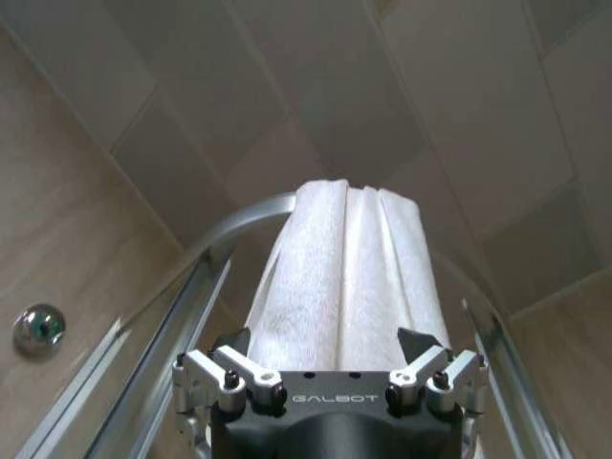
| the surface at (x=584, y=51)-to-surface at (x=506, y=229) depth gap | 0.186 meters |
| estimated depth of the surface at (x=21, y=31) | 0.953 meters |
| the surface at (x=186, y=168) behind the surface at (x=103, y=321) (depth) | 0.192 meters |
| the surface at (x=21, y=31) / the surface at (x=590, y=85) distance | 1.637 meters |
